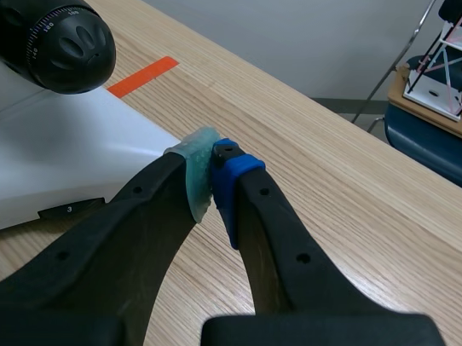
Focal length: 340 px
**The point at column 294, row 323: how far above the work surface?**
Its height is 200 millimeters.

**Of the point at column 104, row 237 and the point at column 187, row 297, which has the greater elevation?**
It's the point at column 104, row 237.

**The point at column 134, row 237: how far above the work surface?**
Its height is 167 millimeters.

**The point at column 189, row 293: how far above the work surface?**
Its height is 0 millimeters.

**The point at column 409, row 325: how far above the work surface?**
Its height is 203 millimeters.

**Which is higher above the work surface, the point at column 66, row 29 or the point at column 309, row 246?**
The point at column 309, row 246 is higher.

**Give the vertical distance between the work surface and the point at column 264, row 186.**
Its height is 169 millimeters.

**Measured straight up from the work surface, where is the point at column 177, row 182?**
Its height is 158 millimeters.

